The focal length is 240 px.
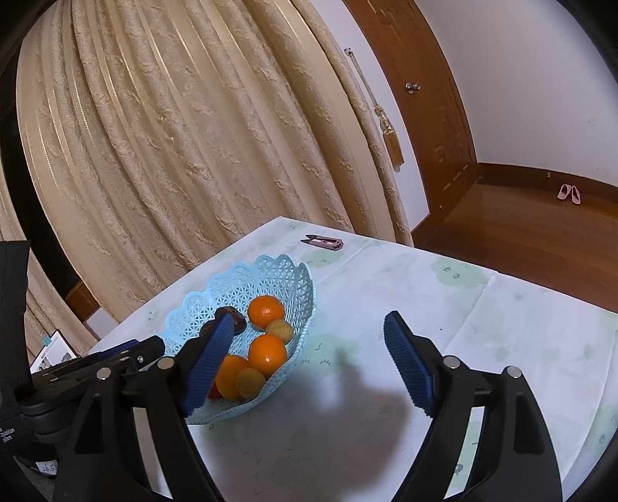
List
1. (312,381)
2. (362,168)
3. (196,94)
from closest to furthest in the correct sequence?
(312,381) → (196,94) → (362,168)

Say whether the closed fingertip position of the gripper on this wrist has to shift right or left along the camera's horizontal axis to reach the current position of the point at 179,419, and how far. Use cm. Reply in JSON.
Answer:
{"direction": "left", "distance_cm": 3.6}

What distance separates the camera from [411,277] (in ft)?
0.749

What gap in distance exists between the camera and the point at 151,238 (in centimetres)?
65.0

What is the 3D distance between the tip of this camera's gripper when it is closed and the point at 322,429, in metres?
0.092

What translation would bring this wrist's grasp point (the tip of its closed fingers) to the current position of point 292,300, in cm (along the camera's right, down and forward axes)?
(-1.6, 1.4, 12.3)

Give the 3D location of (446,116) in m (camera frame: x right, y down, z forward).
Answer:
(1.039, -1.019, 1.324)

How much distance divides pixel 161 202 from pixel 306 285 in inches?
21.41

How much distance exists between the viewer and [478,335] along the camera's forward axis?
140mm

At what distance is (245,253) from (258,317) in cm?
26.2

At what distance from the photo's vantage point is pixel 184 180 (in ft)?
2.077

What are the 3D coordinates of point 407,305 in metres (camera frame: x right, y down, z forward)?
(0.093, 0.047, 0.202)

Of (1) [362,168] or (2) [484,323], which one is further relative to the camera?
(1) [362,168]

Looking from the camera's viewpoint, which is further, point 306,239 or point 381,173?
point 381,173

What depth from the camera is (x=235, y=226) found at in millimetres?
683

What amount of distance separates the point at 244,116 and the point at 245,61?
23.1 centimetres

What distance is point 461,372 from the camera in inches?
2.49

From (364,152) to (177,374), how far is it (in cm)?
90.4

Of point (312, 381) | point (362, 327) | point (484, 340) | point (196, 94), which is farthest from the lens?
point (196, 94)

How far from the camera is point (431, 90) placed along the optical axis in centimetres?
119.2

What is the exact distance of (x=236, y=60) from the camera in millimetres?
567

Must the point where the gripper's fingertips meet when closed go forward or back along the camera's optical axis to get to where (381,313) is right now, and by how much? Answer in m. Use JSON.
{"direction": "forward", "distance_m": 0.080}

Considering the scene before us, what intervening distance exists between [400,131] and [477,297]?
1.235m

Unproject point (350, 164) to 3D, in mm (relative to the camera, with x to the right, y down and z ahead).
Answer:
(158, -325, 812)

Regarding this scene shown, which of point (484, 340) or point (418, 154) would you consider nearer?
point (484, 340)

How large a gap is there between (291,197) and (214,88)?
471 millimetres

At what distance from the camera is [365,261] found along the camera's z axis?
28.8cm
